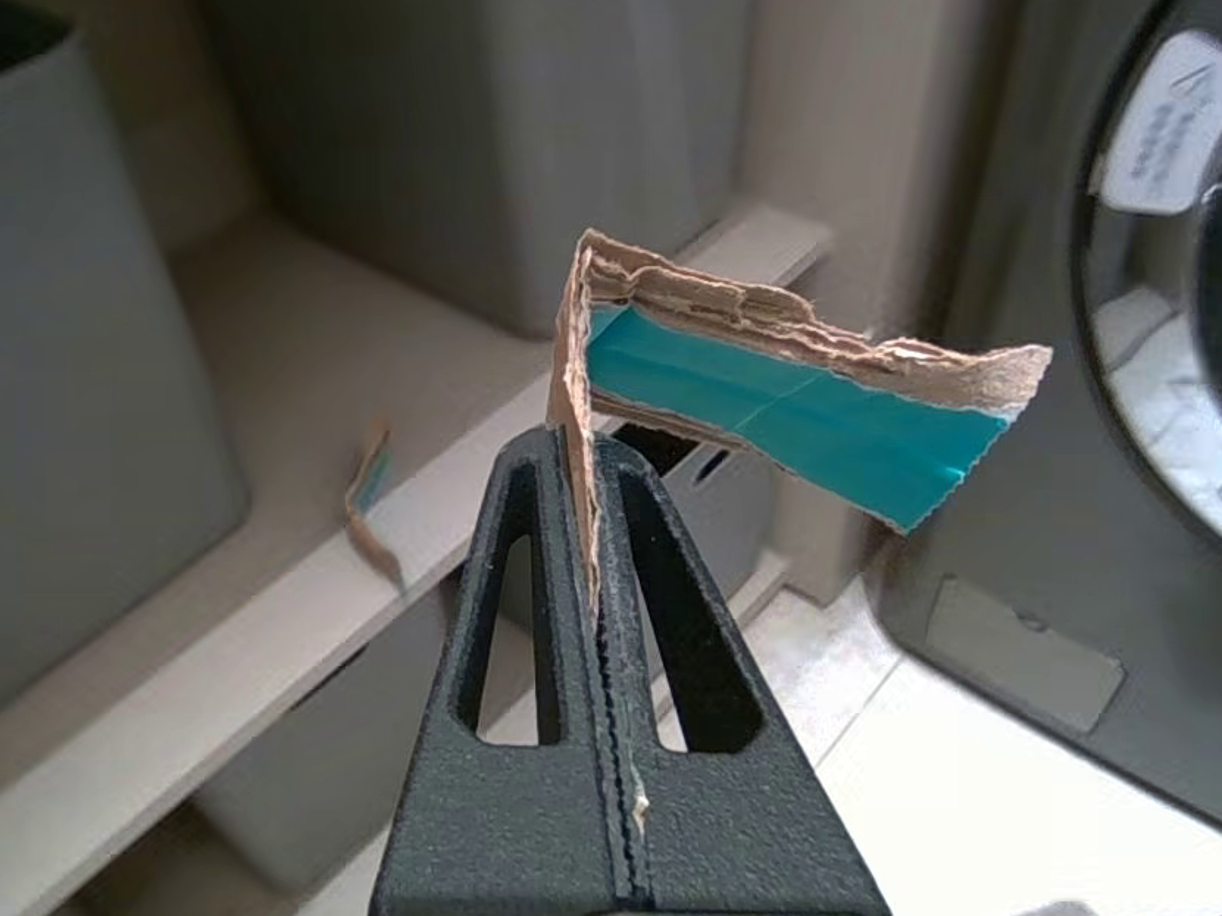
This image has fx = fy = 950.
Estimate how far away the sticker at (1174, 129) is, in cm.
50.4
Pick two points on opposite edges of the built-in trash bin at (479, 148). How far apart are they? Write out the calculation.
Physical span ≈ 39.8 cm
Endpoints: (255, 148), (735, 148)
Apparent span = 735 - 255 = 480 px
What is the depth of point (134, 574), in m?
0.550
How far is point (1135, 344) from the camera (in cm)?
61.3
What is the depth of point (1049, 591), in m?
0.792
